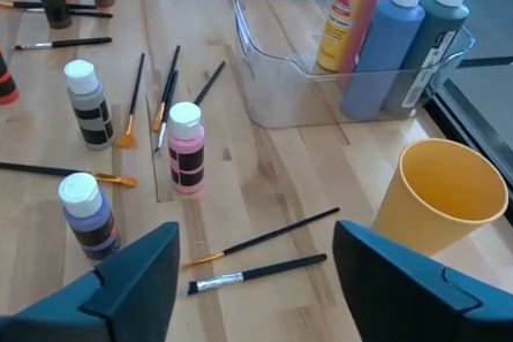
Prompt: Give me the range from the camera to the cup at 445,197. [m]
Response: It's roughly 0.331 m from the lens.

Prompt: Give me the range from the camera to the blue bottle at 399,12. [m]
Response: It's roughly 0.365 m from the lens.

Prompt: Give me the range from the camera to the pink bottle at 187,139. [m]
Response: It's roughly 0.328 m from the lens.

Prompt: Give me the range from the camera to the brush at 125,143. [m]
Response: It's roughly 0.422 m from the lens.

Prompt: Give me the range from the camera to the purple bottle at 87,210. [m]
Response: It's roughly 0.269 m from the lens.

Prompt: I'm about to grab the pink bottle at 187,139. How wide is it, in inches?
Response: Around 1.2 in, I'd say.

